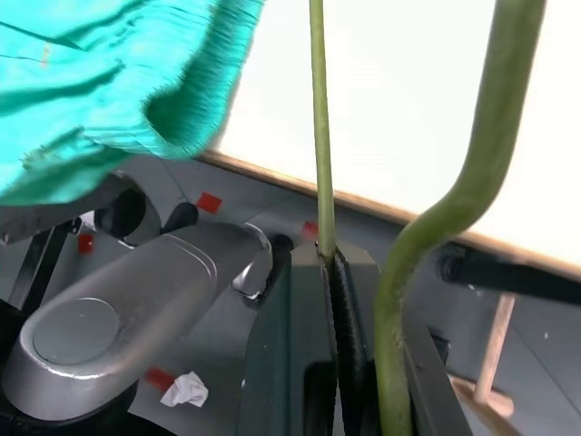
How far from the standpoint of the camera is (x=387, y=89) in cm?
14.9

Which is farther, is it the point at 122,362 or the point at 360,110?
the point at 122,362

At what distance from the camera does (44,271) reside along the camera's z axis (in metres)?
0.869

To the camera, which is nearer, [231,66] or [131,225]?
[231,66]

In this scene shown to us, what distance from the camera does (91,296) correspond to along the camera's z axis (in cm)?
27.9

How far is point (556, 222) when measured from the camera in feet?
0.470

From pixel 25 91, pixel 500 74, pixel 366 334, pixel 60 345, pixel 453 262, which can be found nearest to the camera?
pixel 500 74

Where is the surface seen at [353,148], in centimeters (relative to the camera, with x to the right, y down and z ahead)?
(2.8, -2.9, 15.0)

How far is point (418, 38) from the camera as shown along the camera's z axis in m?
0.149

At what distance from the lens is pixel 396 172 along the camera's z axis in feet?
0.483

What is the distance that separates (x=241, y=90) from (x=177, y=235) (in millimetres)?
258

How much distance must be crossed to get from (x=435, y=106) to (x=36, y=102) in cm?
16.6

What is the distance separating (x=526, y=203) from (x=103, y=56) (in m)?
0.181

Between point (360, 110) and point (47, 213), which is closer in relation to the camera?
point (360, 110)

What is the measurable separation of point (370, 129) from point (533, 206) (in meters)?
0.073

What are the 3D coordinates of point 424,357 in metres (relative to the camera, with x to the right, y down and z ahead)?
(0.024, 0.024, 0.061)

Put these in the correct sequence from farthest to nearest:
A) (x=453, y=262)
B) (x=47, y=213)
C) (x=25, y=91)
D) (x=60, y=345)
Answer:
(x=453, y=262) → (x=47, y=213) → (x=60, y=345) → (x=25, y=91)

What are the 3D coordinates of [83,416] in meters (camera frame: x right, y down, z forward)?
(-0.142, 0.140, 0.248)

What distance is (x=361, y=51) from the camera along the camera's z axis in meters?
0.151

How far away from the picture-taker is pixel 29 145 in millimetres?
142

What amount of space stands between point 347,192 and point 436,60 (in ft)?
0.217

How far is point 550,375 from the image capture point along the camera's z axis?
31.34 inches

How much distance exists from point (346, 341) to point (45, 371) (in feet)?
0.826
